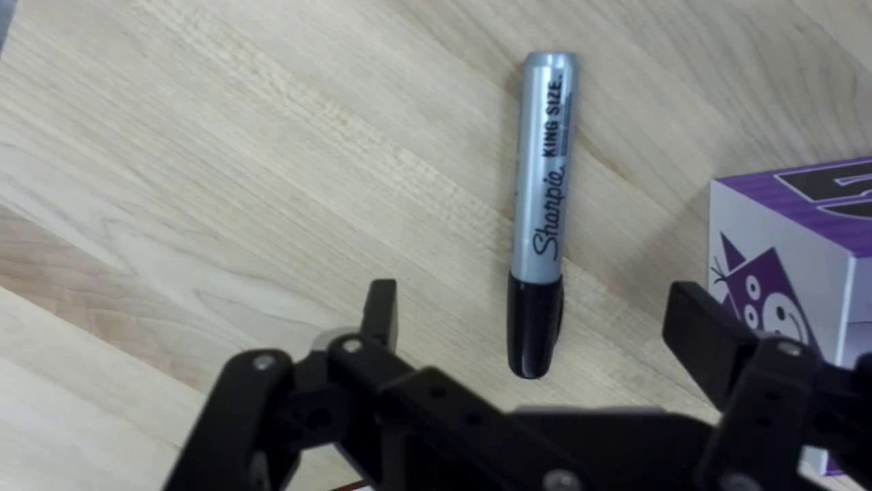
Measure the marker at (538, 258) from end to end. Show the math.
Real size ≈ 13.8 cm
Edge pixels: (530, 378), (552, 51)
Apparent size = √((552 - 530)² + (378 - 51)²) = 328 px
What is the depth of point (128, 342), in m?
0.250
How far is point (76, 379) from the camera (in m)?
0.260
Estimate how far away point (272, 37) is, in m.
0.194
